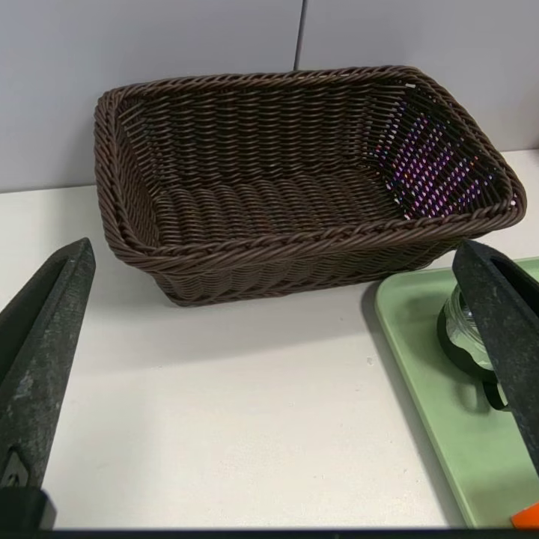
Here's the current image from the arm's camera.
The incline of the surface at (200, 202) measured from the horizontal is 2 deg.
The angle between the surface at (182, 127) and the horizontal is 87 deg.
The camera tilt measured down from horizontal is 50 deg.
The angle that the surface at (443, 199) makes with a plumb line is 14 deg.
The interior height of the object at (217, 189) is 9.6 cm.
